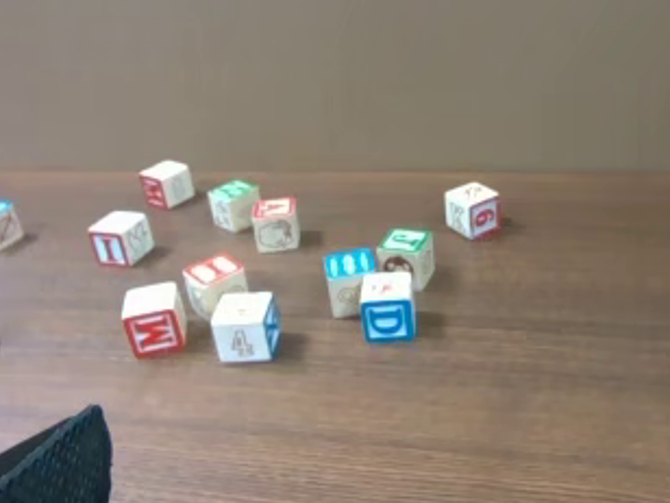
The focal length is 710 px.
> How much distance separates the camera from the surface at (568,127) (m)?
0.581 meters
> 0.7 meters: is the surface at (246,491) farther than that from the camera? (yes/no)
no
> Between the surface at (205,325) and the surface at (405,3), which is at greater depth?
the surface at (405,3)
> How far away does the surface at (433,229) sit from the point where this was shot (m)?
0.543 meters
